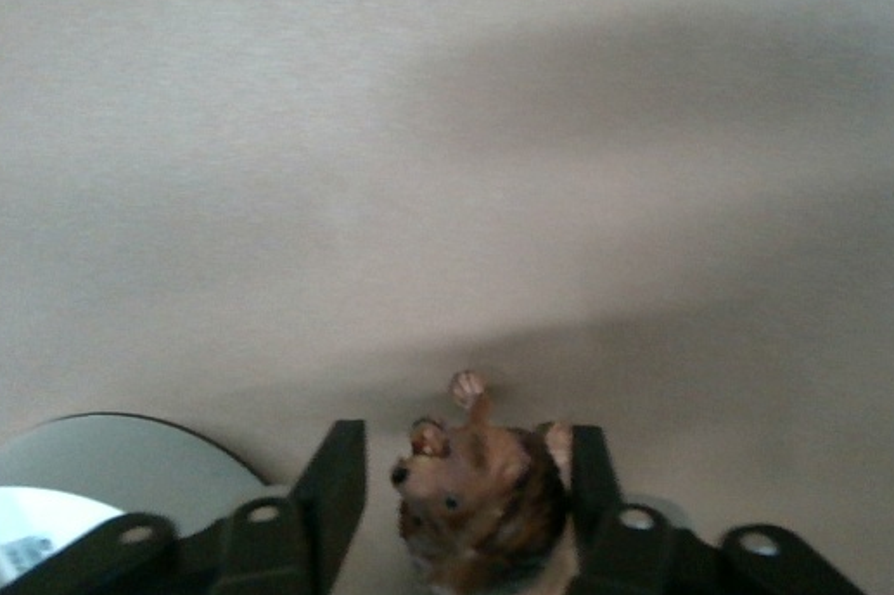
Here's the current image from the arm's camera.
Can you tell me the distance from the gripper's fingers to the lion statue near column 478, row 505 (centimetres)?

Roughly 3.6 centimetres.

